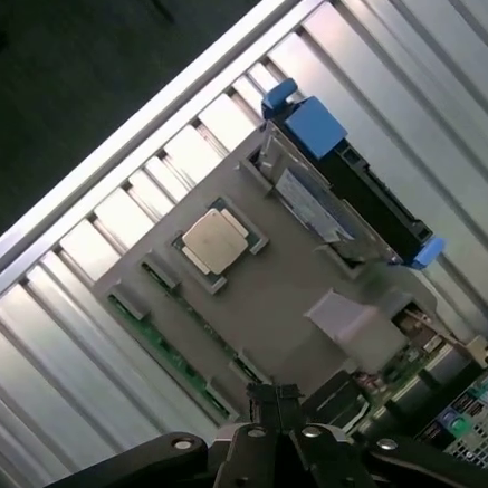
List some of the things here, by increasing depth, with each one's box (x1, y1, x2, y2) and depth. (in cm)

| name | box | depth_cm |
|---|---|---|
| green RAM module | [108, 295, 230, 419] | 35.4 |
| green RAM module | [142, 262, 266, 383] | 36.9 |
| gray computer motherboard | [94, 132, 450, 422] | 37.0 |

